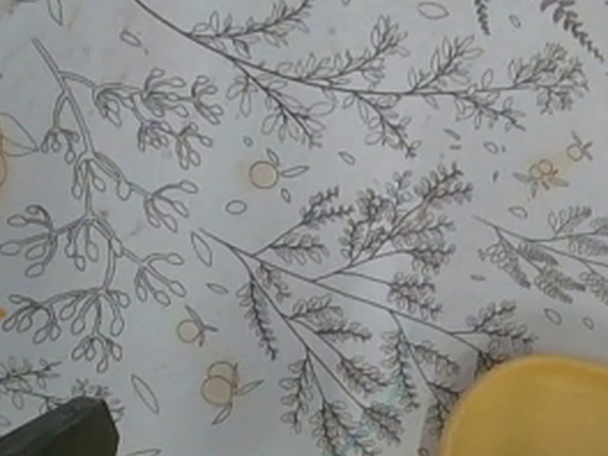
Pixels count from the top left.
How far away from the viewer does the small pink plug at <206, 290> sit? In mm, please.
Can't see any small pink plug
Tell me how far into the scene the spot at <178, 1> sits, measured from the camera. In mm, please.
296 millimeters
How far does the patterned table at <219, 93> lie from the point of view of this shot? In mm, please.
292 millimeters
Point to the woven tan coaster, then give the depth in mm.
Not in the image
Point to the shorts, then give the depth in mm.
No shorts in view
Let me know whether the spot at <544, 413> is farther from the camera than 430 millimeters.
No
